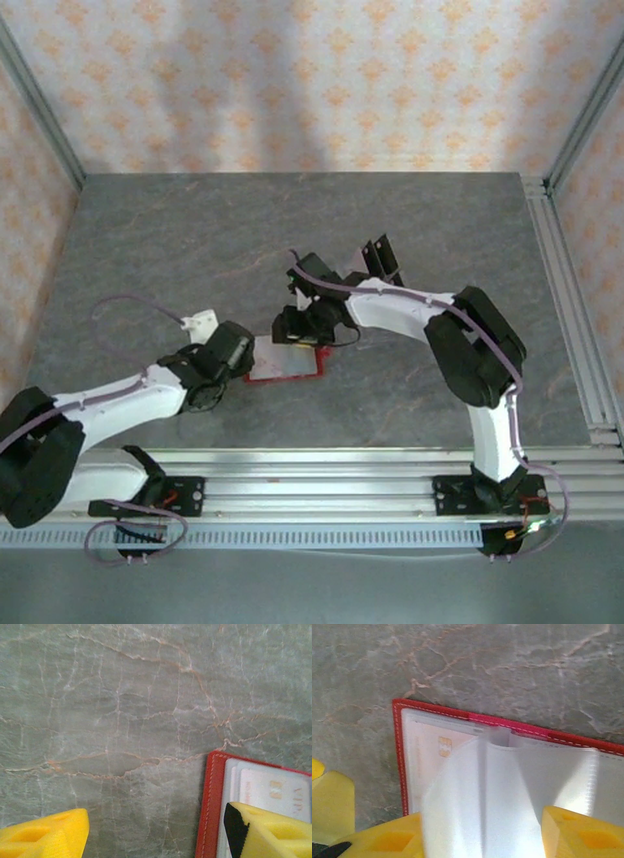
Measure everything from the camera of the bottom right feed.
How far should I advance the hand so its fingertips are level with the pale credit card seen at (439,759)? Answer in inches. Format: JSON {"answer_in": 2}
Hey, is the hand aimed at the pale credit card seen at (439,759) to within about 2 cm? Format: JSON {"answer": false}
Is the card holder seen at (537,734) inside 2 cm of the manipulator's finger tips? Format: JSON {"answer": false}
